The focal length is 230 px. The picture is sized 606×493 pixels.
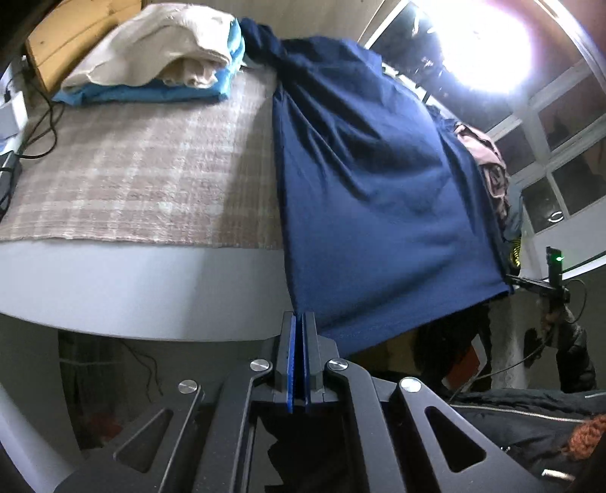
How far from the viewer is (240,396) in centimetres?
5.9

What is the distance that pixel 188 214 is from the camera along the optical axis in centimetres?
19.7

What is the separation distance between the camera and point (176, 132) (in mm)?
215

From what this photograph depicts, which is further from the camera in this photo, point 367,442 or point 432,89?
point 432,89

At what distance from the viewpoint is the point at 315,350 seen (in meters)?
0.084

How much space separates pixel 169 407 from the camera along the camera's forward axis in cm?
5.0

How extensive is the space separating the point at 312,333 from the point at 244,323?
109 mm

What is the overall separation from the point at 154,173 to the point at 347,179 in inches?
7.64

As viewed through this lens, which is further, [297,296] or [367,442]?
[297,296]

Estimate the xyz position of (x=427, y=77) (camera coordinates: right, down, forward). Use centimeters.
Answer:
(47.2, -67.0, 58.6)

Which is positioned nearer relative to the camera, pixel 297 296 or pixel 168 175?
pixel 297 296

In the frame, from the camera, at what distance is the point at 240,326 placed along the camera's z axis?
186 mm

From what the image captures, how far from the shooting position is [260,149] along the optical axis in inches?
9.52

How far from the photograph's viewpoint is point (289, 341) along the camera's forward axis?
90 millimetres

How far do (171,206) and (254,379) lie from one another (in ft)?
0.616

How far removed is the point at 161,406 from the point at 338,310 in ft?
0.394

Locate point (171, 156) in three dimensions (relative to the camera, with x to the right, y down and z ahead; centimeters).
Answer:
(-14.0, -10.7, 20.7)
